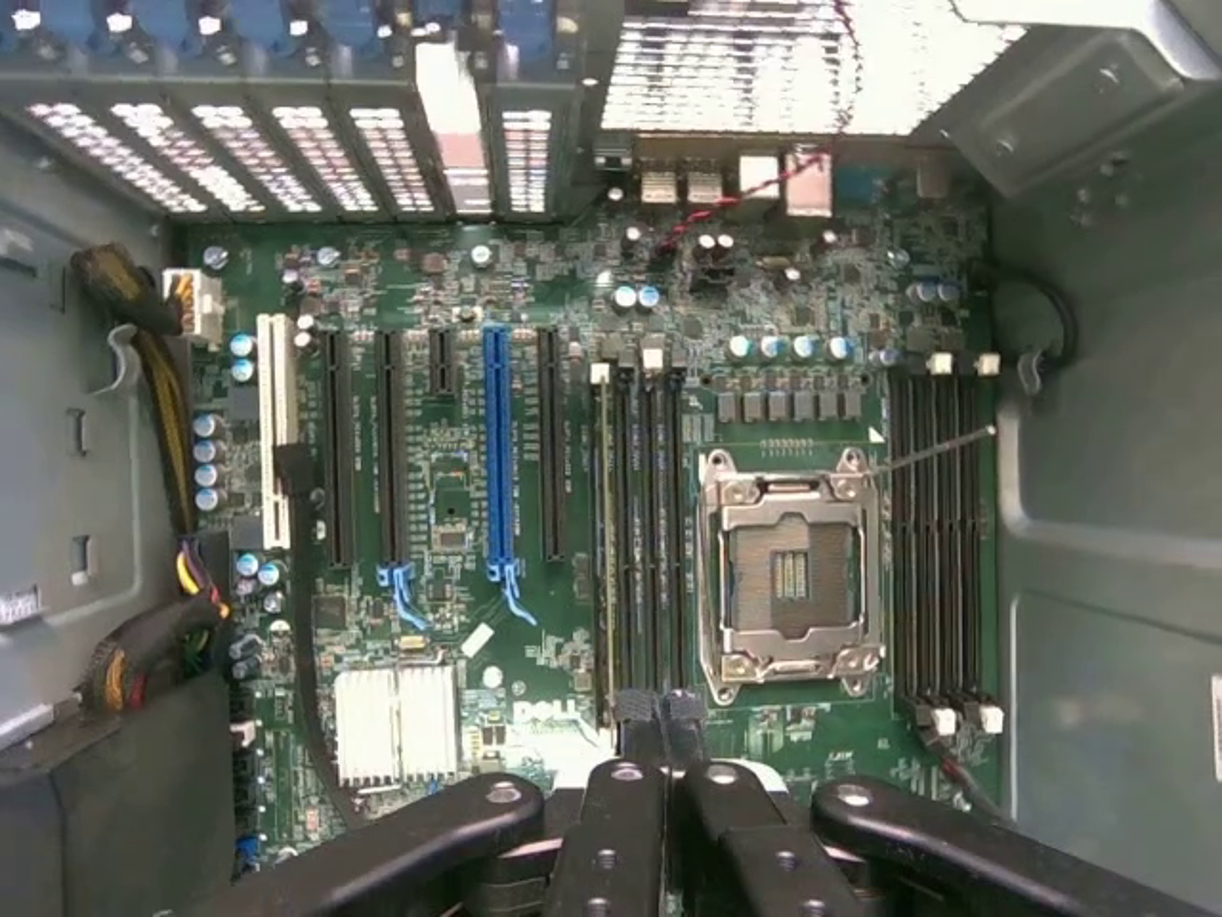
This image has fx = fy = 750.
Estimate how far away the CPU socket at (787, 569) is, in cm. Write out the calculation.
Actual span ≈ 8.3 cm
Opposite edges: (785, 472), (791, 678)
Span in pixels = sqrt((791 - 785)^2 + (678 - 472)^2) = 206 px
Depth = focal length * actual span / span in pixels = 750 * 8.3 / 206 = 30.2 cm
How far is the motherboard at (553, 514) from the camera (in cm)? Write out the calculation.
Actual span ≈ 30.6 cm
Opposite edges: (232, 544), (991, 475)
Span in pixels = sqrt((991 - 232)^2 + (544 - 475)^2) = 762 px
Depth = focal length * actual span / span in pixels = 750 * 30.6 / 762 = 30.1 cm
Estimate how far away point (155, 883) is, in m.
0.209
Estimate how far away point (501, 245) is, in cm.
29.5
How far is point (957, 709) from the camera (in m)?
0.300
